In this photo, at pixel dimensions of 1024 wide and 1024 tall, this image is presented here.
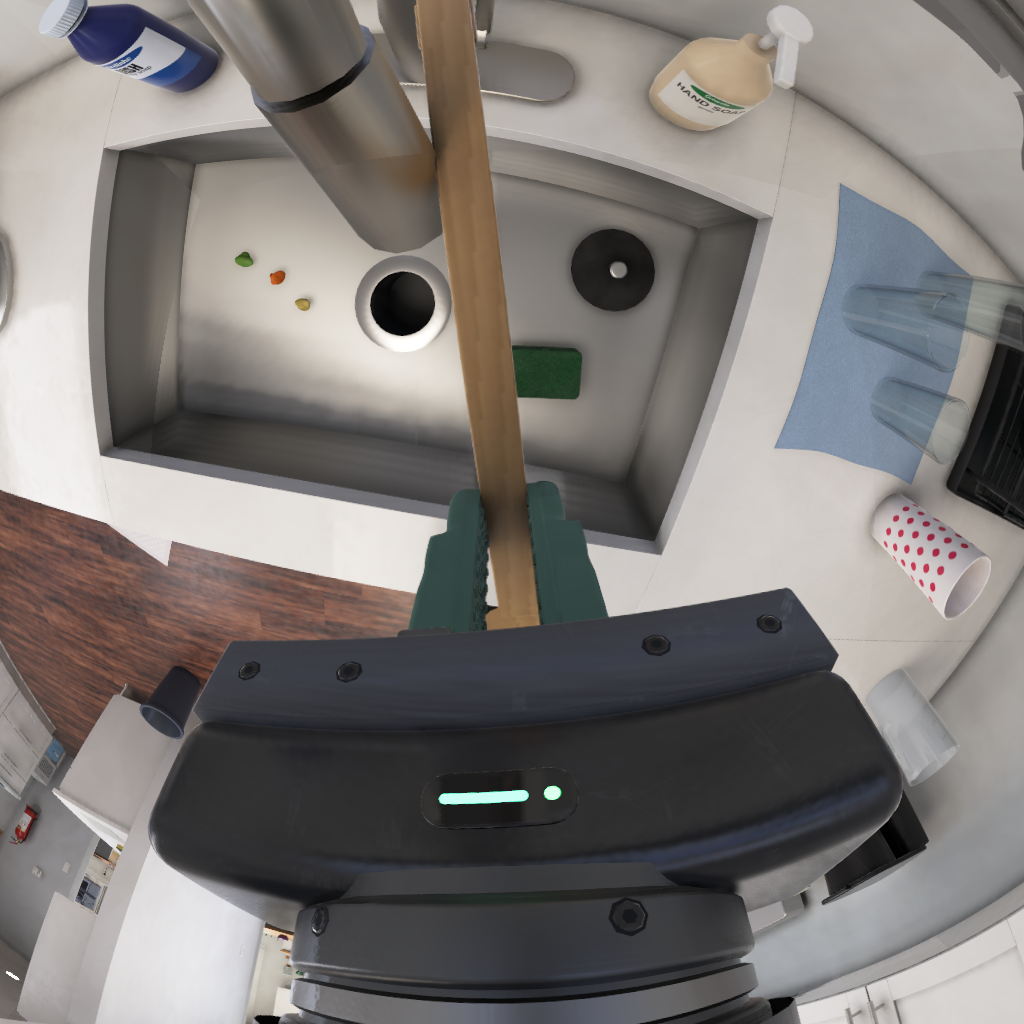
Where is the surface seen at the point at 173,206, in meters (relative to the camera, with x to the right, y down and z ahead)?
(-0.469, -0.424, 0.417)

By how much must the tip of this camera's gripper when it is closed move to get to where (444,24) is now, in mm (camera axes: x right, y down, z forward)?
(-18, -142, -84)

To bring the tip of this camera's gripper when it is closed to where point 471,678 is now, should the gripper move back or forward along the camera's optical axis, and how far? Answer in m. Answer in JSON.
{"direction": "back", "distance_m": 0.096}

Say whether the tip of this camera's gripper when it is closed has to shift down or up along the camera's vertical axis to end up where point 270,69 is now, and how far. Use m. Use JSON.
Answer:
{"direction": "up", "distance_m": 0.074}

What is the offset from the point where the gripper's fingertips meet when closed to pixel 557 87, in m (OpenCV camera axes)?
(0.040, -0.355, 0.106)

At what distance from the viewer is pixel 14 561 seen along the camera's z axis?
1.611 meters

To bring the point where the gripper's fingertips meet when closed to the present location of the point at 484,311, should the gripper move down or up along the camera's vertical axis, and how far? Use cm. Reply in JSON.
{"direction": "up", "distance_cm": 5.7}

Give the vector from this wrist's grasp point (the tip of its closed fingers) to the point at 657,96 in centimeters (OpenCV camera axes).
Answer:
(12.2, -34.3, 9.4)

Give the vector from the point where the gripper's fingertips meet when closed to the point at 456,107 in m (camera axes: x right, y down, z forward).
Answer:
(-0.014, -0.114, -0.069)

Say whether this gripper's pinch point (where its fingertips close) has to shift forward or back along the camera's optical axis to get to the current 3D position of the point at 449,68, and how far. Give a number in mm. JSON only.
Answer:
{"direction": "back", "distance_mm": 76}

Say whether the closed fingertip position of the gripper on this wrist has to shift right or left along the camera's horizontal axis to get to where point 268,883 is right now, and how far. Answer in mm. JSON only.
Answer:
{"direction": "left", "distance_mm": 29}

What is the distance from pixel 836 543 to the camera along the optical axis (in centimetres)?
50.3

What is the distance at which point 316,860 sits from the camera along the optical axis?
4.1 centimetres

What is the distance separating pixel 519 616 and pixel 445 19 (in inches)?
8.36

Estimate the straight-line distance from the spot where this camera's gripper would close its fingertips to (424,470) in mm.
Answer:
431

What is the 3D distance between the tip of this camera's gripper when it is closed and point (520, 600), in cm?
3.6

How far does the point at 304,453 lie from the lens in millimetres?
551

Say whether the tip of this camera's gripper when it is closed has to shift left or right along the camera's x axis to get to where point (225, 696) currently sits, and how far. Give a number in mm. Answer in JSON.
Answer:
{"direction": "left", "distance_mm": 48}
